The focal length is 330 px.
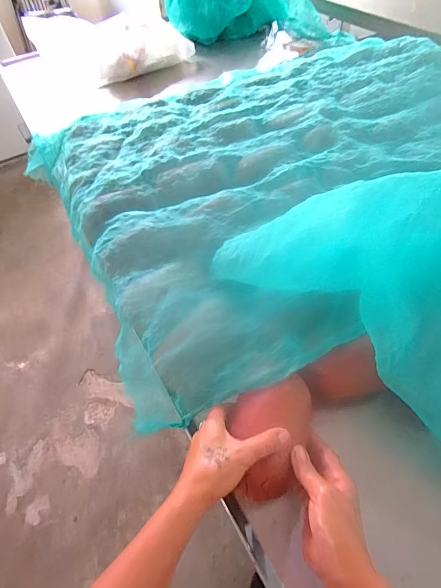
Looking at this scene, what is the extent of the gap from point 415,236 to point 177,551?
1.441ft

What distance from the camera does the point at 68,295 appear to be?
1585 millimetres

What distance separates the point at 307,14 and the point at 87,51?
0.84 meters

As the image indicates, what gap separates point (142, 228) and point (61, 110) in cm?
75.0

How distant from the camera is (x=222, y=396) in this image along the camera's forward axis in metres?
0.41

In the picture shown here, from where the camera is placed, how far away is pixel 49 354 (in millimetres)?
1432

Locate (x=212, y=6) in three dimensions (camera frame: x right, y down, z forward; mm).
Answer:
(-27, -1016, 1154)

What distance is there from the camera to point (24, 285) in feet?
5.44

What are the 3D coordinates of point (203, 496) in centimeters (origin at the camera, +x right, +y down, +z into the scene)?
(-1.6, 18.8, 30.4)

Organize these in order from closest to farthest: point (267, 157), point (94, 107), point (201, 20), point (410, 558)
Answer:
point (410, 558) < point (267, 157) < point (94, 107) < point (201, 20)

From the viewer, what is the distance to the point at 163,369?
1.424 ft

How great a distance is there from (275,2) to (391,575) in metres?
1.71

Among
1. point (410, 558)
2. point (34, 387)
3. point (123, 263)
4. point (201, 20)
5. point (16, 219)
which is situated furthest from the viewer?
point (16, 219)

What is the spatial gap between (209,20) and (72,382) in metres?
1.49

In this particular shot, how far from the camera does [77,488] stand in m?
1.10

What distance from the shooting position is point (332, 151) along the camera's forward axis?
0.64 m

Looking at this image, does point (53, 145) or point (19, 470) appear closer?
point (53, 145)

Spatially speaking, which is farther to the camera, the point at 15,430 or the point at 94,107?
the point at 15,430

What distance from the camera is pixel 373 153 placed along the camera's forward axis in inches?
24.90

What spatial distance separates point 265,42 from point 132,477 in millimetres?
1726

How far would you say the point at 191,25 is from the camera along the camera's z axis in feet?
3.94

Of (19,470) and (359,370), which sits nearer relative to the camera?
(359,370)

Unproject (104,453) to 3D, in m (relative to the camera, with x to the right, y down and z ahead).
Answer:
(-0.421, 0.577, 1.183)
